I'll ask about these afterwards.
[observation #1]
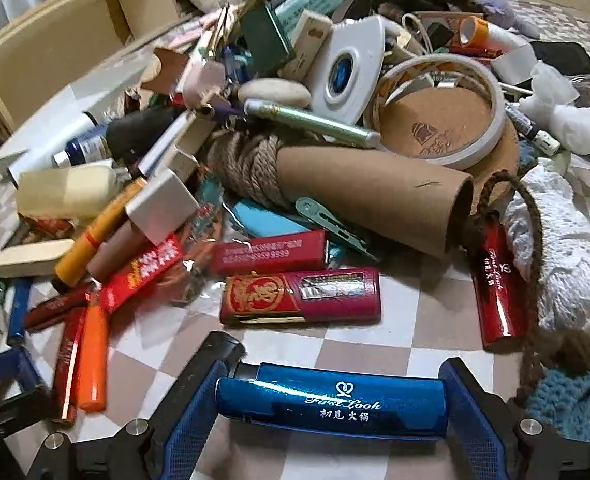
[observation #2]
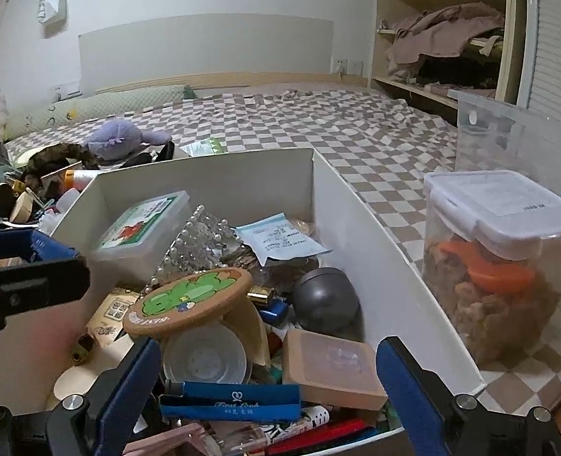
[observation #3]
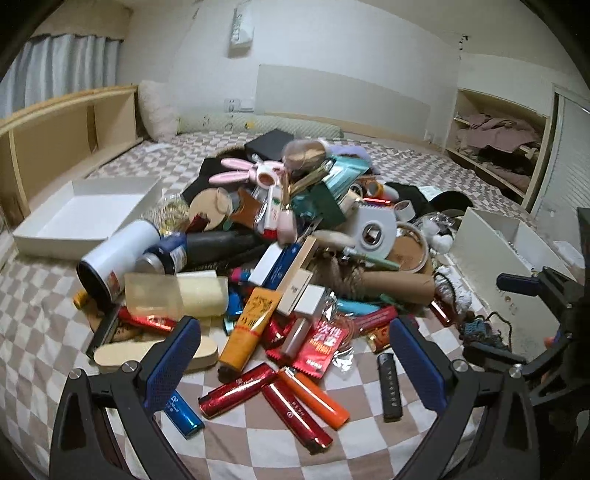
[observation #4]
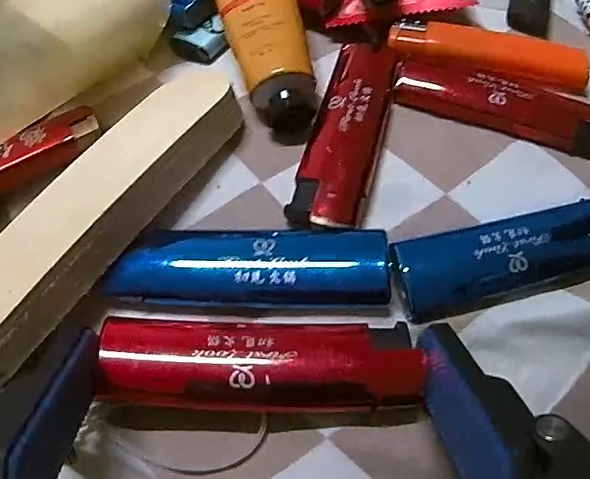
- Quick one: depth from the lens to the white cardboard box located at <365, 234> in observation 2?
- 22.4 centimeters
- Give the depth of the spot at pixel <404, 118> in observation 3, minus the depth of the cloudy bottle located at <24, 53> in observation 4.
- 102.7 centimeters
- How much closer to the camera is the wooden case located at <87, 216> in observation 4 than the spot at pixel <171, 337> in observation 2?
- 4.3 centimeters
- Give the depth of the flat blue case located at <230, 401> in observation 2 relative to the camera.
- 14.4 centimeters
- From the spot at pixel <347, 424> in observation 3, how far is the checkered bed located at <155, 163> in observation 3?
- 80.4 centimeters
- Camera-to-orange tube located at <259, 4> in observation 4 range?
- 15.7 centimeters
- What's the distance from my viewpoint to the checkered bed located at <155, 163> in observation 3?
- 60.0 centimeters
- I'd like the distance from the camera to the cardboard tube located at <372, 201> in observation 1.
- 14.0 centimeters
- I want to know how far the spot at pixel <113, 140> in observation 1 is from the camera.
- 28.6 centimeters
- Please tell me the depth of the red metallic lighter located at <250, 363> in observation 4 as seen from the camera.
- 10.7 centimeters
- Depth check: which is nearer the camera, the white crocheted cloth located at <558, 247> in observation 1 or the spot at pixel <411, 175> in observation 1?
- The white crocheted cloth located at <558, 247> in observation 1
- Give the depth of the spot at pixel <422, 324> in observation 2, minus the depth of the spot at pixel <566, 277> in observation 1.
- 6.0 centimeters
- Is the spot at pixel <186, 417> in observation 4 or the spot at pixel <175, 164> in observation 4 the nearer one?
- The spot at pixel <186, 417> in observation 4
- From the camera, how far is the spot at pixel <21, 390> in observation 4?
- 8.0 centimeters
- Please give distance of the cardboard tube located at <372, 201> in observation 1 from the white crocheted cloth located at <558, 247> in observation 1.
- 8.4 centimeters
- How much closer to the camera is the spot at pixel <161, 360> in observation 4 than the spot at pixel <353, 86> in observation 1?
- 6.2 centimeters
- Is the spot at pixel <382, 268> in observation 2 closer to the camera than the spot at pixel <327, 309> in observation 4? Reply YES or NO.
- NO
